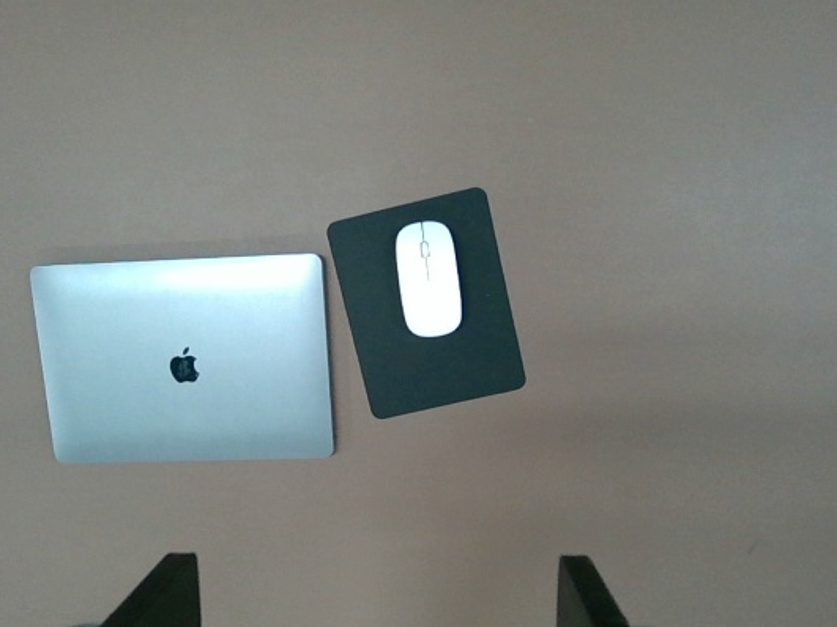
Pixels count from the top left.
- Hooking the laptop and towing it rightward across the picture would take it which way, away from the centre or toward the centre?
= toward the centre
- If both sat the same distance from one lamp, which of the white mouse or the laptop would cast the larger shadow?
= the laptop
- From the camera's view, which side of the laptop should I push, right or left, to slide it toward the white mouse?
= left
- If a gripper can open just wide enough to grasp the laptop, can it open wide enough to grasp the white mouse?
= yes
